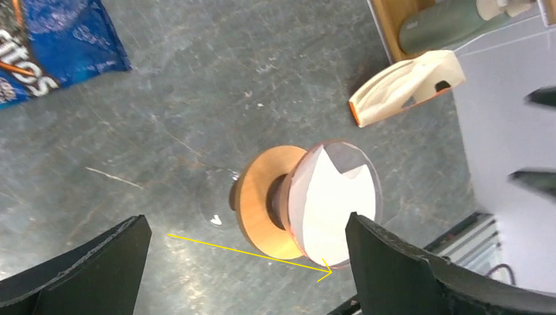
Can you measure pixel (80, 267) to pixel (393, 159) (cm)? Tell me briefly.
The vector from pixel (80, 267) to pixel (393, 159) has a length of 68.7 centimeters.
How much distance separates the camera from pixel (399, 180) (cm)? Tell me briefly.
Seen from the camera, pixel (399, 180) lies at a depth of 72.4 centimeters.
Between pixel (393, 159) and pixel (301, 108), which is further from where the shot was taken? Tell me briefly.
Of the two, pixel (301, 108) and pixel (393, 159), the farther is pixel (393, 159).
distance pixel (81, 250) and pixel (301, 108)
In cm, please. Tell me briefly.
The Euclidean distance from pixel (81, 250) to pixel (301, 108) measures 52.1 centimeters.
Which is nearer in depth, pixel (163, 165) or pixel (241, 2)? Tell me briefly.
Out of pixel (163, 165) and pixel (241, 2), closest to the camera is pixel (163, 165).
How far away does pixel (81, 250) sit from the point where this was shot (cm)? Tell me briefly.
The distance between the lens and pixel (81, 250) is 9.7 centimeters.
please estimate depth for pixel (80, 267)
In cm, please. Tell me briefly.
Pixel (80, 267) is at a depth of 8.5 centimeters.
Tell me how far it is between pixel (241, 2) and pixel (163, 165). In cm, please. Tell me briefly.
The vector from pixel (241, 2) to pixel (163, 165) has a length of 27.0 centimeters.
